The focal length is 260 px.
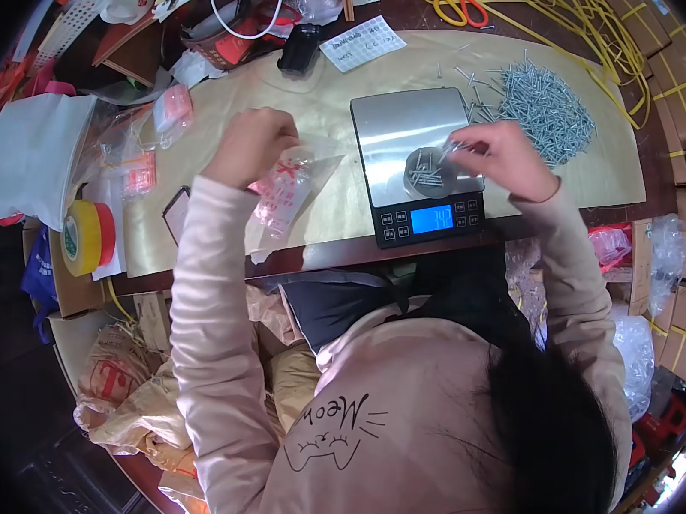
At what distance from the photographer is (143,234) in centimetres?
41.3

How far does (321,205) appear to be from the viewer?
383 millimetres

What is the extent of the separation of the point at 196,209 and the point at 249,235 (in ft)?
0.629

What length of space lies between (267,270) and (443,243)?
27.3 centimetres

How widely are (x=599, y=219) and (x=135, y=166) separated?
0.920 m

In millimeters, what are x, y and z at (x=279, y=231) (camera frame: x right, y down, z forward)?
(-94, -38, 381)

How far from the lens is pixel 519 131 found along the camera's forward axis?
199 mm

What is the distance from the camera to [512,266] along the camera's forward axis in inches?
32.98

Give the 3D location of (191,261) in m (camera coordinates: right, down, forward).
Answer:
(-0.140, 0.004, 0.214)

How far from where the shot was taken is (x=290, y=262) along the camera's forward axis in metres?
0.403

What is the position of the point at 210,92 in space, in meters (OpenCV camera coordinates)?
(-0.255, -0.308, 0.380)

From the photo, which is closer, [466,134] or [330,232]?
[466,134]

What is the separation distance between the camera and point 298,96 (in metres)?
0.366

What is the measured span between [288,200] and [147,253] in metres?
0.333

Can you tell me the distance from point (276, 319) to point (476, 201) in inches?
18.75

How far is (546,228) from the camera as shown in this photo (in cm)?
21.8

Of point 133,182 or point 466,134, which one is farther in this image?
point 133,182

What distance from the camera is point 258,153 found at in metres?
0.221

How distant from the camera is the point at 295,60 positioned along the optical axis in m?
0.348

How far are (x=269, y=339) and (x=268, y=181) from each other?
2.367 ft
